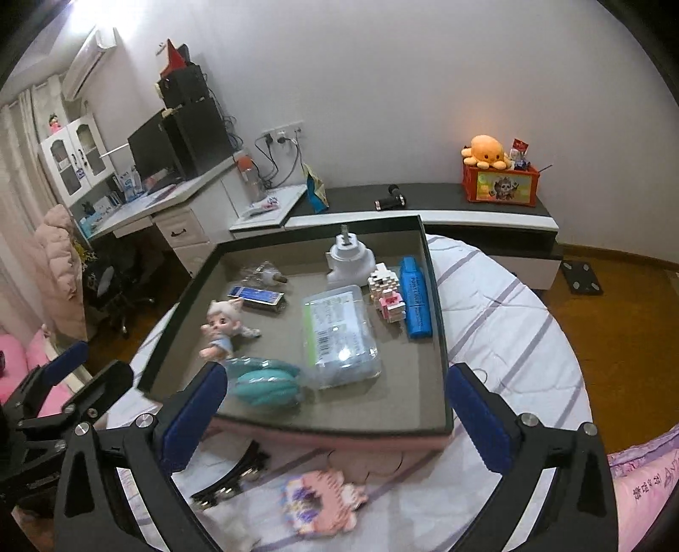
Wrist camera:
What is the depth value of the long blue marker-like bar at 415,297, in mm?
250 millimeters.

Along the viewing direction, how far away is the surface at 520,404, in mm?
160 millimeters.

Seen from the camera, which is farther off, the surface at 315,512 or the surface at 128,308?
The surface at 128,308.

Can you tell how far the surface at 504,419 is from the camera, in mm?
63 millimeters.

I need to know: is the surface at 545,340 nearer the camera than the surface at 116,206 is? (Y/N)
Y.

